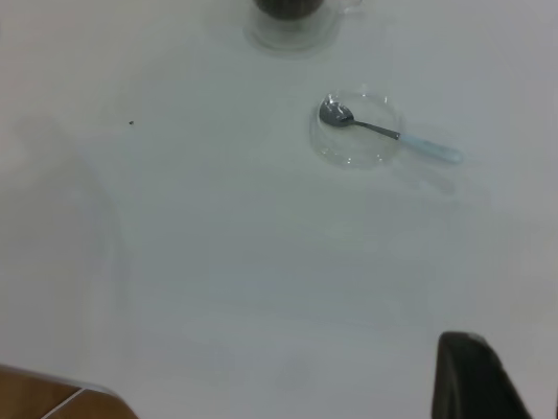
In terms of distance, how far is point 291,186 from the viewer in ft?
1.813

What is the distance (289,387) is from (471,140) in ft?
0.896

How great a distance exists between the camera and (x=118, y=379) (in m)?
0.473

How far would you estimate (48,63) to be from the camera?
632mm

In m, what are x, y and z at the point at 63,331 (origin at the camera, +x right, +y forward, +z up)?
(-0.166, 0.492, -0.094)

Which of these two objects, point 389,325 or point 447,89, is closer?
point 389,325

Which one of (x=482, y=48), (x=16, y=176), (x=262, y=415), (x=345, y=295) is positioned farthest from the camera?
(x=482, y=48)

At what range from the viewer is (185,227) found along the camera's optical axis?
53.5cm

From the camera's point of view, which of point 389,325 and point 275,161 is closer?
point 389,325

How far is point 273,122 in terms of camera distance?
0.588 metres

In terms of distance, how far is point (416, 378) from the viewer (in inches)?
18.40

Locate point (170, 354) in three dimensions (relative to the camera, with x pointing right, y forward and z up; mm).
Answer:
(-82, 481, -110)

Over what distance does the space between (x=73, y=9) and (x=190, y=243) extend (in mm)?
312

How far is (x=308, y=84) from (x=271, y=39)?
7.0cm

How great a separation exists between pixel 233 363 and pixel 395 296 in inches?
5.33

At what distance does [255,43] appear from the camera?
638 millimetres

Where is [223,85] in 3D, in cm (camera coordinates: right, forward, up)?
(-5.4, 61.1, 12.0)

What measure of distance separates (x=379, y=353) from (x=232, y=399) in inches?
4.48

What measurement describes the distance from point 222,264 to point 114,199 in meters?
0.116

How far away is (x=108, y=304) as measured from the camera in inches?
19.77

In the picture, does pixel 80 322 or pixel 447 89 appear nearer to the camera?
pixel 80 322

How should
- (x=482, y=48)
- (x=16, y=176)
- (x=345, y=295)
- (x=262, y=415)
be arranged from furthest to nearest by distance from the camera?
1. (x=482, y=48)
2. (x=16, y=176)
3. (x=345, y=295)
4. (x=262, y=415)

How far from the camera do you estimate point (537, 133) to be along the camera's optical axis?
0.574m
